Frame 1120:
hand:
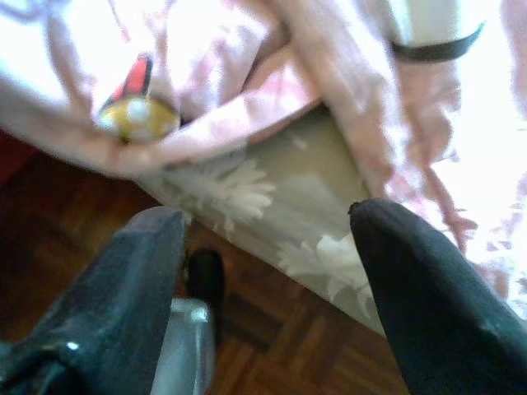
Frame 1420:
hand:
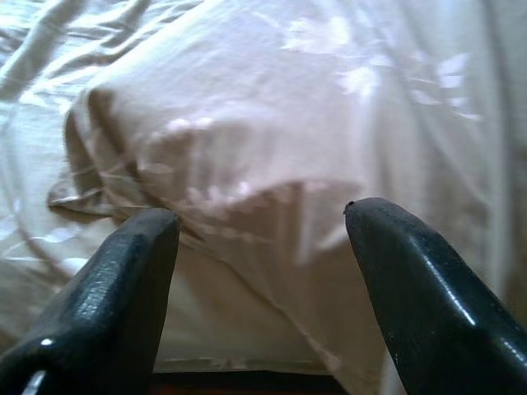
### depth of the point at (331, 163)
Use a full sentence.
Judging by eye, the point at (331, 163) is 19.6 cm from the camera.

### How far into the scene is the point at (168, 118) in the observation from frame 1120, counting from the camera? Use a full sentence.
The camera sees the point at (168, 118) in the observation from frame 1120 at a depth of 20.9 cm.

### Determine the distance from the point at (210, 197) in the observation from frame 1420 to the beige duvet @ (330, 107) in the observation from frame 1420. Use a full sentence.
The distance from the point at (210, 197) in the observation from frame 1420 to the beige duvet @ (330, 107) in the observation from frame 1420 is 10.0 cm.

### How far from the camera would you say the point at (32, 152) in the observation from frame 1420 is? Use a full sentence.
Seen from the camera, the point at (32, 152) in the observation from frame 1420 lies at a depth of 35.7 cm.

